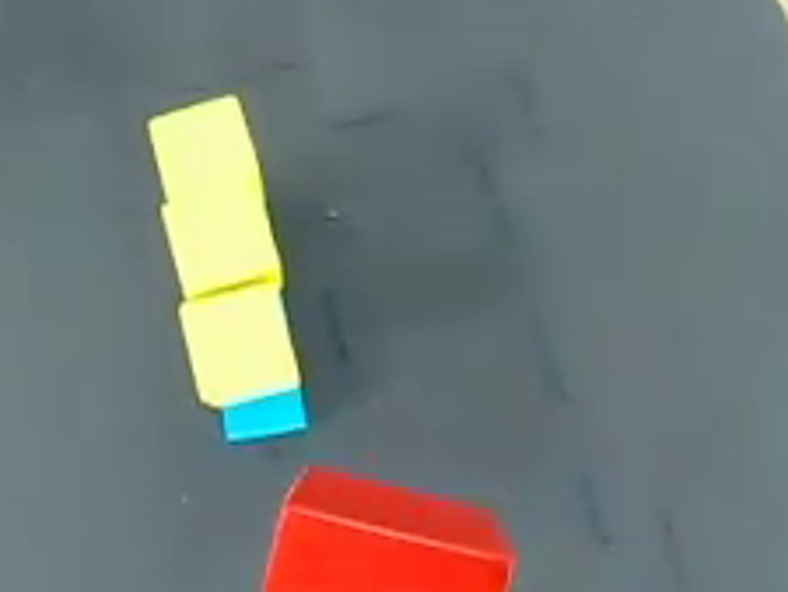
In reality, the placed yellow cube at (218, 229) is three centimetres wide.
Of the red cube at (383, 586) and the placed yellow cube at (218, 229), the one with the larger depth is the placed yellow cube.
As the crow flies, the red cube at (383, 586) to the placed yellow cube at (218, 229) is fifteen centimetres.
